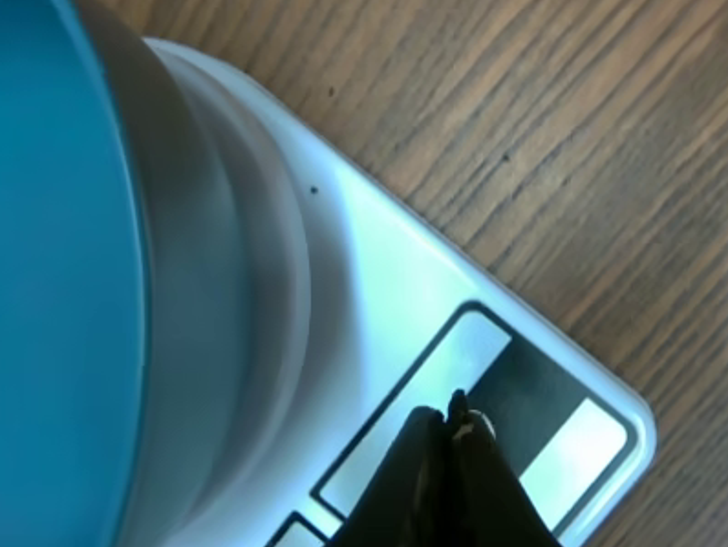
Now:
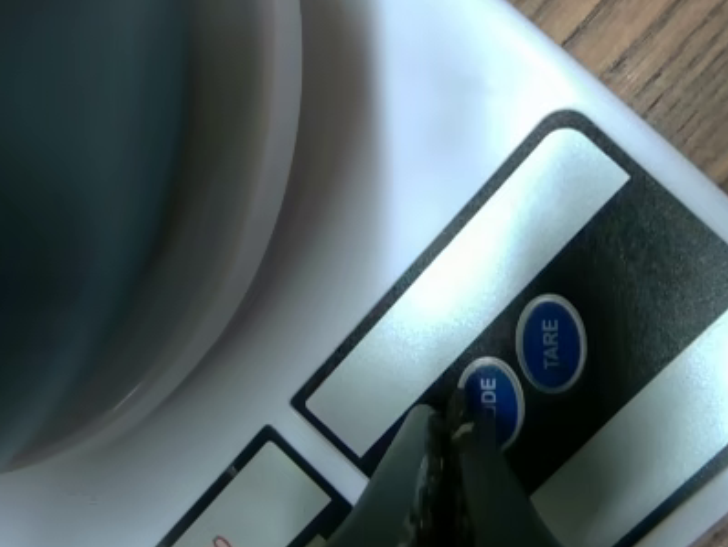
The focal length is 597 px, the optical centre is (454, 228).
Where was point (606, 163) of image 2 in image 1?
[497, 331]
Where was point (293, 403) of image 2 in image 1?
[311, 494]
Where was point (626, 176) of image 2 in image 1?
[509, 338]
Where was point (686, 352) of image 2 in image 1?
[554, 439]
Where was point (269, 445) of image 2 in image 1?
[296, 524]
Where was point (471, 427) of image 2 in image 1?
on the gripper
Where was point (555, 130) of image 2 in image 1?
[466, 313]
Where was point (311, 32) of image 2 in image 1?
[311, 254]
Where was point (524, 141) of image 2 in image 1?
[447, 321]
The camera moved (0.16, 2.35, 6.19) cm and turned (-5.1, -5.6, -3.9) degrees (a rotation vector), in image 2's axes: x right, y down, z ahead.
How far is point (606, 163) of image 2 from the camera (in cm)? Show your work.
Same point in image 1: (497, 331)
Lens distortion: small
Corrected for the turn = (497, 331) rotated by (5.1, 5.6, 3.9) degrees = (550, 282)
Disparity in y = 282 − 163 = 119 px
Pixels from centre = 282 − 228 = 54 px
Depth = (focal length × move down − pixels from centre × move ahead) / disparity = (597 × 2.35 − 54 × 6.19) / 119 = (1402.95 − 334.26) / 119 = 1068.69 / 119 = 9.0 cm
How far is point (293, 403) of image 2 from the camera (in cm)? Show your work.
Same point in image 1: (311, 494)
Lens distortion: small
Corrected for the turn = (311, 494) rotated by (5.1, 5.6, 3.9) degrees = (360, 420)
Disparity in x = 360 − 293 = 67 px
Pixels from centre = 360 − 454 = -94 px
Depth = (focal length × move right − pixels from centre × move ahead) / disparity = (597 × 0.16 − (-94) × 6.19) / 67 = (95.52 − (-581.86)) / 67 = 677.38 / 67 = 10.1 cm
